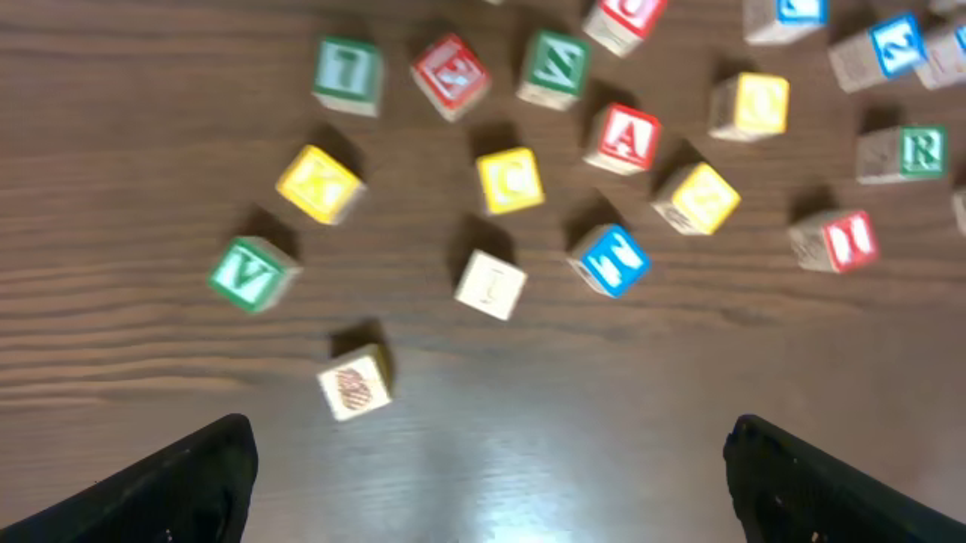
the plain wooden cube at x=353, y=383 distance from fingertips (centimeters): 18.4
left or right the pale yellow block at x=705, y=198: right
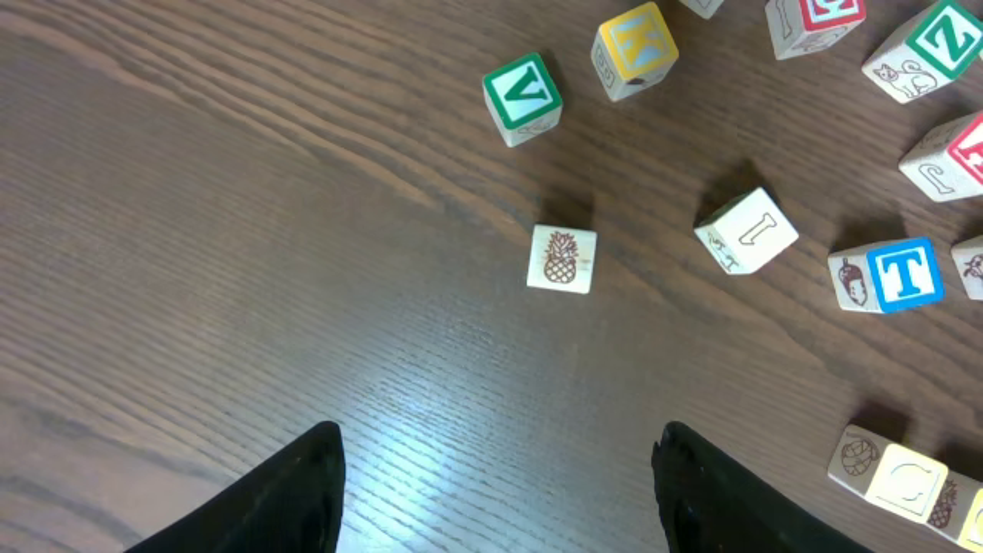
the plain wooden cube at x=745, y=232 distance from fingertips (centimeters): 19.0
left or right the yellow block at x=639, y=43: right
